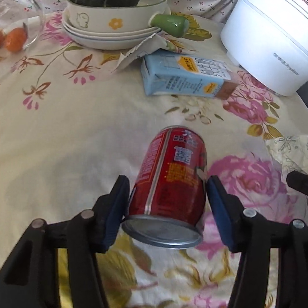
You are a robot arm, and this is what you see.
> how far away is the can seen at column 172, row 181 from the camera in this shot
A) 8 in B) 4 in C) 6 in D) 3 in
B
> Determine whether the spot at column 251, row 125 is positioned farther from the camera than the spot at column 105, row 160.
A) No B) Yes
B
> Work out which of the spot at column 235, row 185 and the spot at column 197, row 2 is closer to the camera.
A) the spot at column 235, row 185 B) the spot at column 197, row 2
A
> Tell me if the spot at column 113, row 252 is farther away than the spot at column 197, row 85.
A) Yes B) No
B
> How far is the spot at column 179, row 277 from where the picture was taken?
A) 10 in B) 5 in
B
